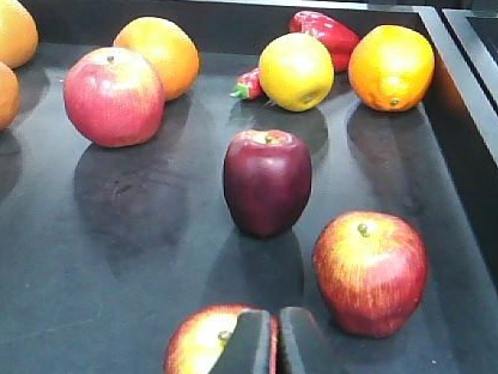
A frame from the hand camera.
(1) What's the actual width across the gripped apple @ (370, 255)?
Solution: About 2.8 inches across.
(2) Camera distance of the gripped apple @ (370, 255)?
Solution: The gripped apple @ (370, 255) sits about 14.6 inches away.
